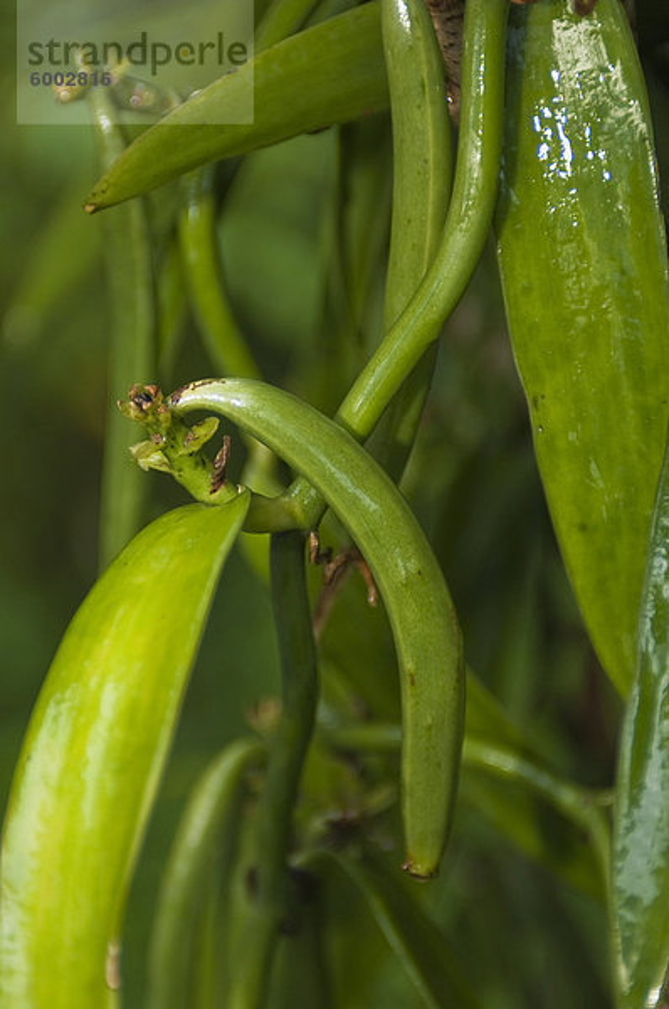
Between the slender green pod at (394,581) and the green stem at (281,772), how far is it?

about 10 centimeters

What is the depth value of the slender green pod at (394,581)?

about 37 centimeters

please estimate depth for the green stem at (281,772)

about 45 centimeters

